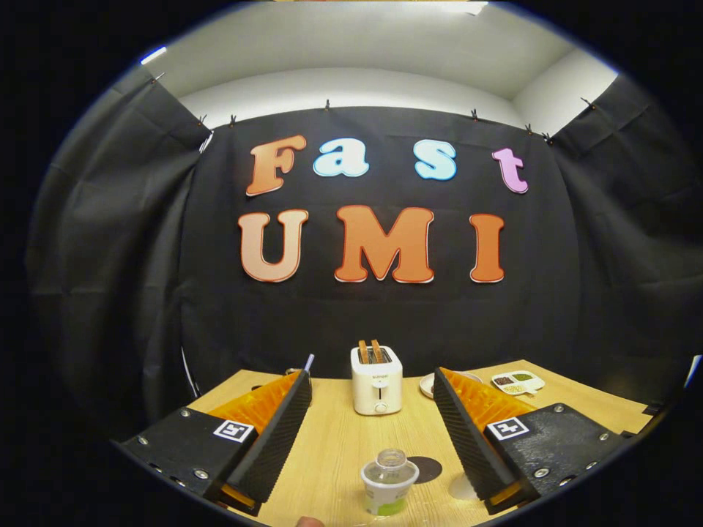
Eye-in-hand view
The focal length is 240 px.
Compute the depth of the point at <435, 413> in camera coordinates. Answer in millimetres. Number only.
435
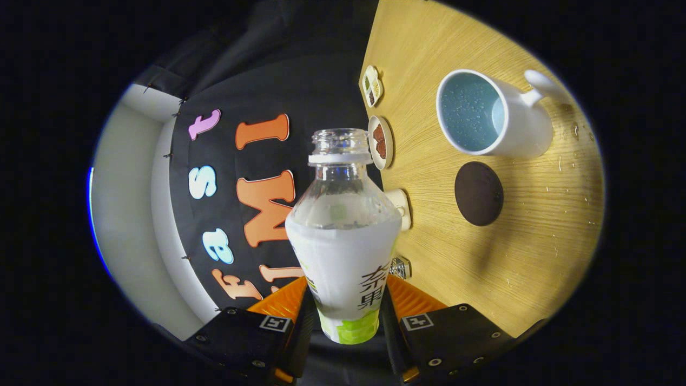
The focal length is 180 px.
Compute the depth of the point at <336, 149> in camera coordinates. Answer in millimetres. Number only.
82
